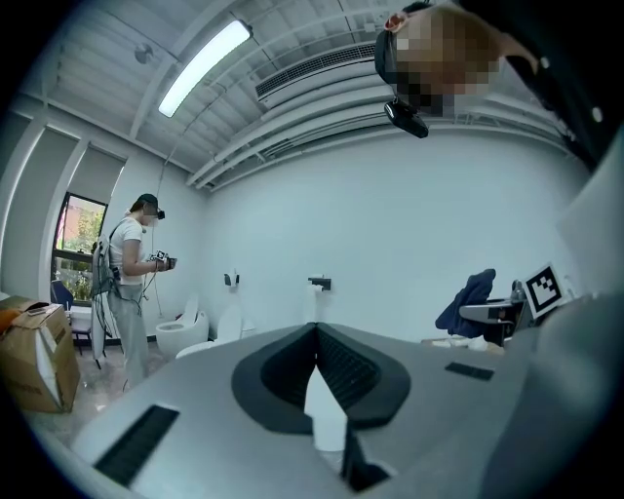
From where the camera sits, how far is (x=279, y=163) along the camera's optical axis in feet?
5.409

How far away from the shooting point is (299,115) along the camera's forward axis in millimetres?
1022

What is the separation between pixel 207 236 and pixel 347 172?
2.210m

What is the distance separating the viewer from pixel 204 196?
2.163 meters

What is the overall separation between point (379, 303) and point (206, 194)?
300.2 centimetres

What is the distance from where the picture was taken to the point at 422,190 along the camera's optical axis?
97.6 centimetres

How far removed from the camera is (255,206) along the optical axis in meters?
1.671

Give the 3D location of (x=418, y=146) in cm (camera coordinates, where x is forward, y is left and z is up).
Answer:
(101.6, -98.2, 95.9)

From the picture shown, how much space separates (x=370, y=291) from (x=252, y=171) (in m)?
1.939

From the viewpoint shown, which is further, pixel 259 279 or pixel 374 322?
pixel 259 279

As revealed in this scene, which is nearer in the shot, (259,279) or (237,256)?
(259,279)

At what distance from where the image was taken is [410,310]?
897 millimetres

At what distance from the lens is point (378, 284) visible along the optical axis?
1023 mm

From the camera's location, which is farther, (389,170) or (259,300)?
(259,300)

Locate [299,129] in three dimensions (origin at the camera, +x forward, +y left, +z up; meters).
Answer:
(1.171, 0.119, 1.159)

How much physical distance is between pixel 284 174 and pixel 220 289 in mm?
1650

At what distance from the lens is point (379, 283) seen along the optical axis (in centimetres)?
102.2
